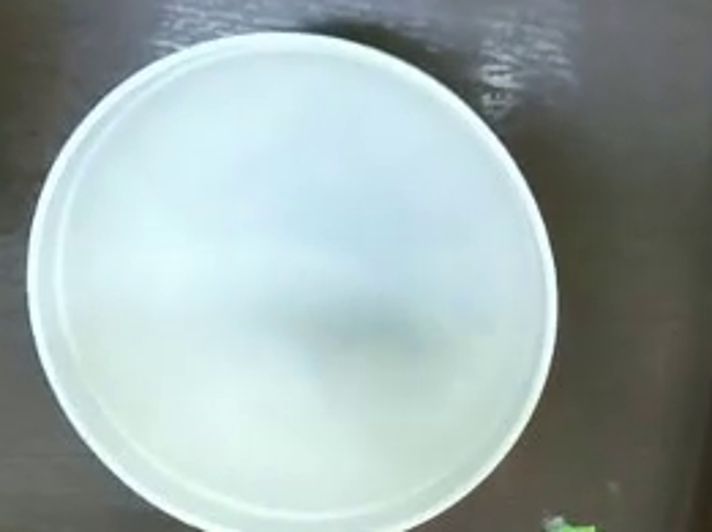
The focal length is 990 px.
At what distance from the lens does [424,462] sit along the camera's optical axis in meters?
0.233

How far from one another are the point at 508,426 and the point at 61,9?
15.5cm

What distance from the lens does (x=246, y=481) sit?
23.3cm

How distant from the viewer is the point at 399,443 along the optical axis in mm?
245

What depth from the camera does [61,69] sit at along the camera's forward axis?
25.2 cm

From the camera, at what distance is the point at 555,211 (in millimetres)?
247

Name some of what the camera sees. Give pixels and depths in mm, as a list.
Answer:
- white bowl (290, 290): 255 mm

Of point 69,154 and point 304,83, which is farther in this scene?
point 304,83

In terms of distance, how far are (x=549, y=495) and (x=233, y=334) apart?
0.320 feet

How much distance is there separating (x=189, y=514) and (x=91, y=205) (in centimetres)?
7.5

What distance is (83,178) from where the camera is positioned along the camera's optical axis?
8.42 inches

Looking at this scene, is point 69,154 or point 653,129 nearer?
point 69,154

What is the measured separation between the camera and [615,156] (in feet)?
0.792

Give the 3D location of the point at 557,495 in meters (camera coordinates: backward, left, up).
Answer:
(-0.266, -0.057, -0.063)

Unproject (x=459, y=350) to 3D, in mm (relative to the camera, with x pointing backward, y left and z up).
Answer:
(-253, -27, -22)

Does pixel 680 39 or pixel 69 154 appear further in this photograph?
pixel 680 39

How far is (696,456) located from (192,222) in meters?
0.150

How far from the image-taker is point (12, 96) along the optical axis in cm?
25.6
